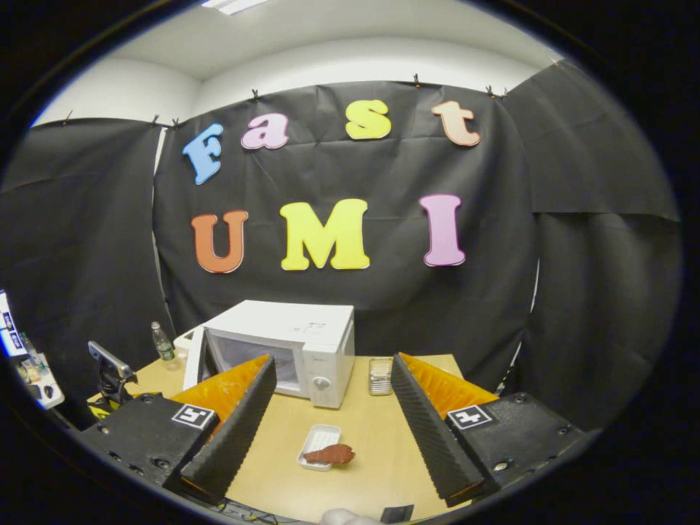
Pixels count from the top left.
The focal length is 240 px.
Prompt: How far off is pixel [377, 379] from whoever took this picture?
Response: About 59.6 cm.

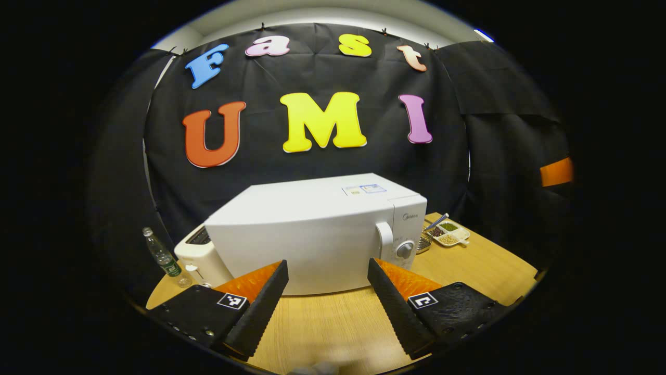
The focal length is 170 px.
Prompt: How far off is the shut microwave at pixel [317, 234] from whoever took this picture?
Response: About 26.1 cm.

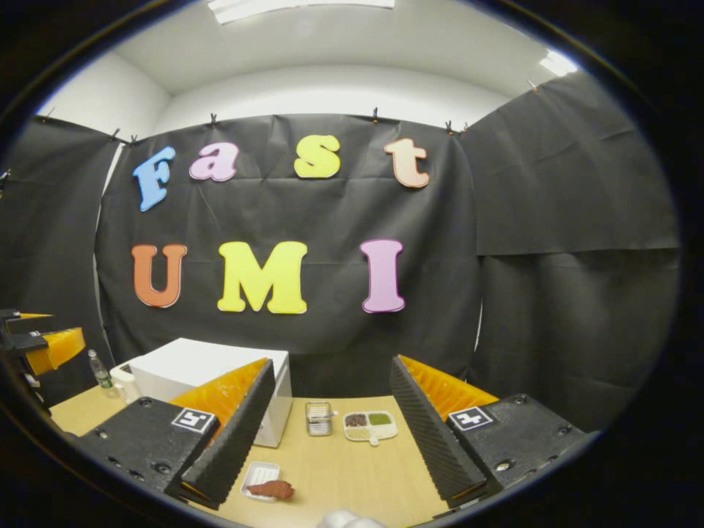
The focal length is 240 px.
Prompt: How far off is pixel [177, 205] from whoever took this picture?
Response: About 77.0 cm.

